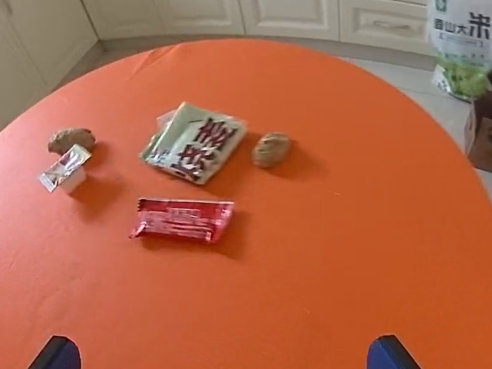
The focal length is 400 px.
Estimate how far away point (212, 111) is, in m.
0.373
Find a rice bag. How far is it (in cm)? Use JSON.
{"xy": [469, 32], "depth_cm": 107.1}
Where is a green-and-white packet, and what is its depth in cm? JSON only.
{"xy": [194, 143], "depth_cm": 33.0}
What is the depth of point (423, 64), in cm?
140.2
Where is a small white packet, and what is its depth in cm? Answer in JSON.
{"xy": [65, 172], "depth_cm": 34.6}
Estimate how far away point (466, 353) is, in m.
0.210
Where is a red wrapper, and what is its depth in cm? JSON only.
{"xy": [183, 220], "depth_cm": 30.4}
